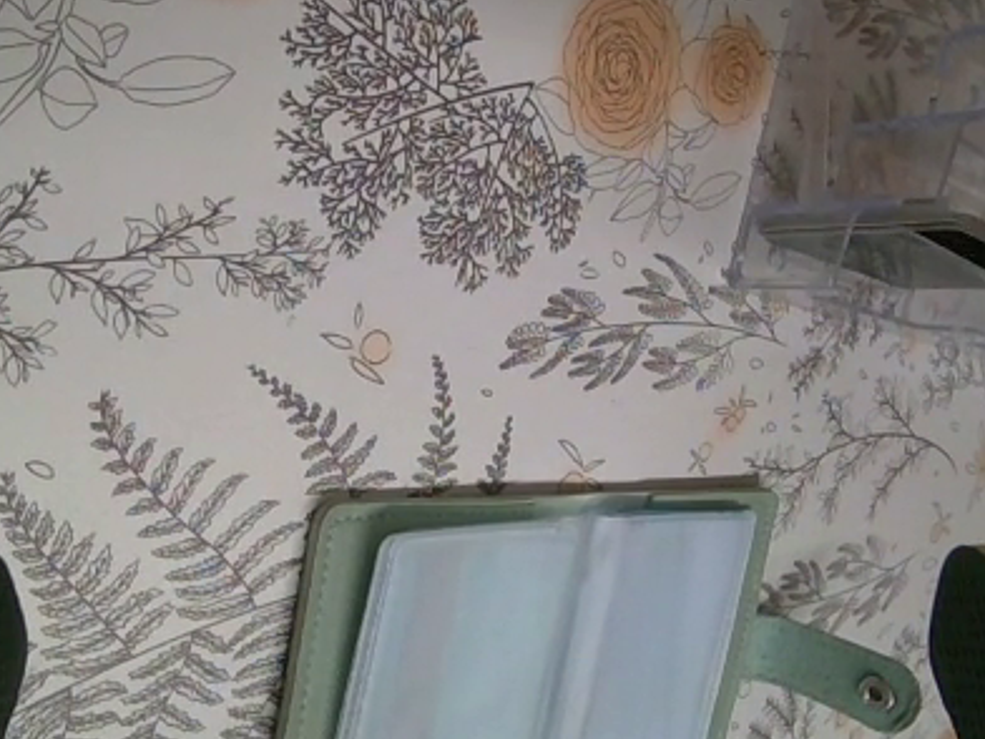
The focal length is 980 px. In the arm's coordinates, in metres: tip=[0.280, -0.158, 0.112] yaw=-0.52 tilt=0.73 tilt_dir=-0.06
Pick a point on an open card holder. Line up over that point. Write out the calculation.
Open card holder: pixel (523, 642)
Where the gripper would land: (119, 374)
Gap right in the image ≈ 0.088 m
Gap up in the image ≈ -0.081 m
Image right, in the arm's axes = (cos(yaw), sin(yaw)) = (cos(-0.52), sin(-0.52)) = (0.868, -0.497)
Image up, in the arm's axes = (-sin(yaw), cos(yaw)) = (0.497, 0.868)
Move = gap right × image right + gap up × image up = 0.088 × (0.868, -0.497) + (-0.081) × (0.497, 0.868) = (0.036, -0.114) m
Goal = tip + move = (0.280, -0.158) + (0.036, -0.114) = (0.316, -0.272) m
Distance to move = √(0.036² + (-0.114)²) = 0.120 m
Lined up before the move (within 0.02 m)? 0.120 ≥ 0.02, so no
